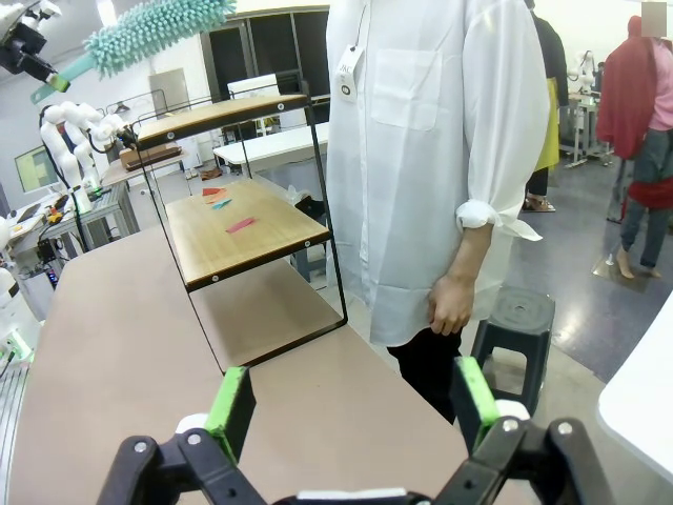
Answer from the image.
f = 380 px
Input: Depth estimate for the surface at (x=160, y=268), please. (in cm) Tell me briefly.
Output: Depth: 85.6 cm.
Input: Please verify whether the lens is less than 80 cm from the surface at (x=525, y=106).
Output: Yes
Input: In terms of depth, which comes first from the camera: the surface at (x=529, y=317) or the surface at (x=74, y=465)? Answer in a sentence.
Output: The surface at (x=74, y=465) is closest.
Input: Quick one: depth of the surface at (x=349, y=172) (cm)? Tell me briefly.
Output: Depth: 77.7 cm.
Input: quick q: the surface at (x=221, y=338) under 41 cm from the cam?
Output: No
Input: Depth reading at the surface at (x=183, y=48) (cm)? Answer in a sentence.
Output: Its depth is about 520.6 cm.
